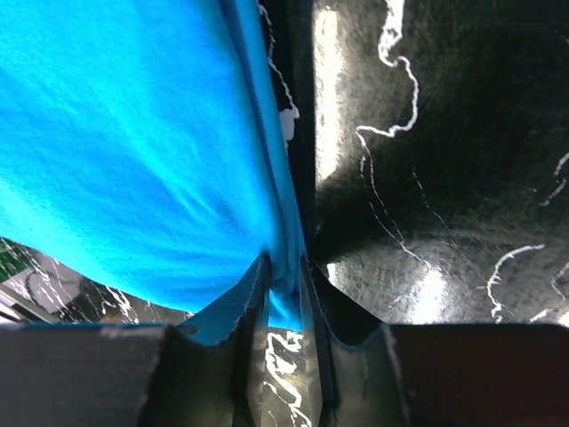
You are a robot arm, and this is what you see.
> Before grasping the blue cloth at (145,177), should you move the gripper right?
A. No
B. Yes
A
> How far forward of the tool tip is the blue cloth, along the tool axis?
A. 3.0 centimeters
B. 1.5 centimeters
A
